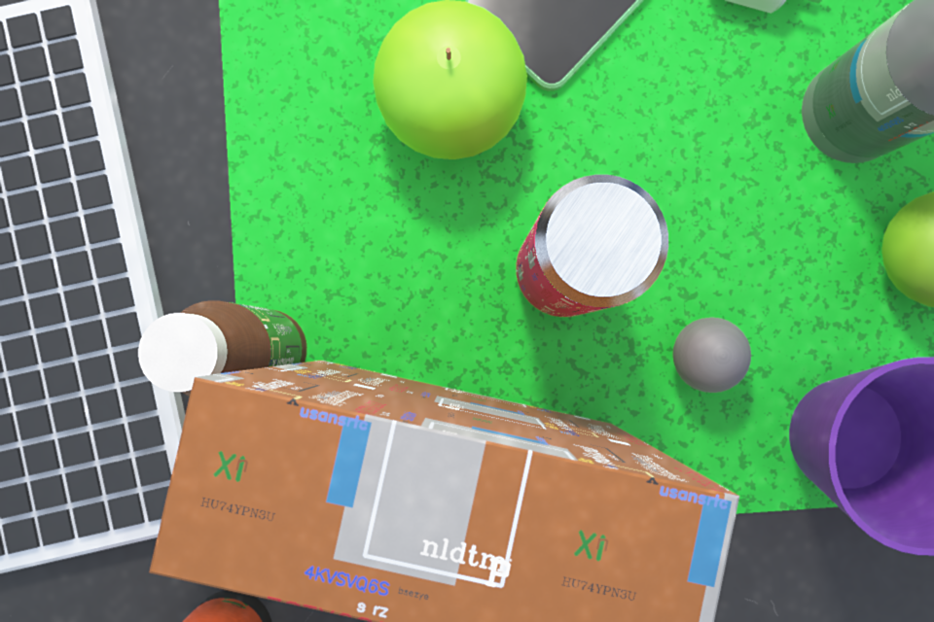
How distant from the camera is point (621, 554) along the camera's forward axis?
9.33 inches

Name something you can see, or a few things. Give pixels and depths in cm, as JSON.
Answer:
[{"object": "ball", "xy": [711, 355], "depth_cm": 41.2}, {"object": "can", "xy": [592, 247], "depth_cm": 31.9}]

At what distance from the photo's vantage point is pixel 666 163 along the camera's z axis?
455 millimetres

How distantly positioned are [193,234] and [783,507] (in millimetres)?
360

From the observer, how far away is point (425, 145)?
1.340 ft

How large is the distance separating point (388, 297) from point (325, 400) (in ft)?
0.668

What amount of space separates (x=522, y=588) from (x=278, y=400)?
0.090 metres

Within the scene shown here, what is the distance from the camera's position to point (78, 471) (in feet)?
1.420

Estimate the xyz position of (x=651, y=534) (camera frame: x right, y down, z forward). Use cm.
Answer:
(5.4, 6.5, 23.7)

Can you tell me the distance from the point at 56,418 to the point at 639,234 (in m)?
0.320

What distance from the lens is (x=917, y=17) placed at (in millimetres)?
345

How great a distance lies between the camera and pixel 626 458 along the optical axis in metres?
0.277

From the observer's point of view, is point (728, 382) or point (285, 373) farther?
point (728, 382)

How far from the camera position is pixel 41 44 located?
1.458ft

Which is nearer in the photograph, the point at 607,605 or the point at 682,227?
the point at 607,605

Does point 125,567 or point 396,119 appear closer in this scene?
point 396,119

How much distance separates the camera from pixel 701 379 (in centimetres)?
41.8

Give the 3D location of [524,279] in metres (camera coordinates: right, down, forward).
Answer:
(0.029, -0.016, 0.403)
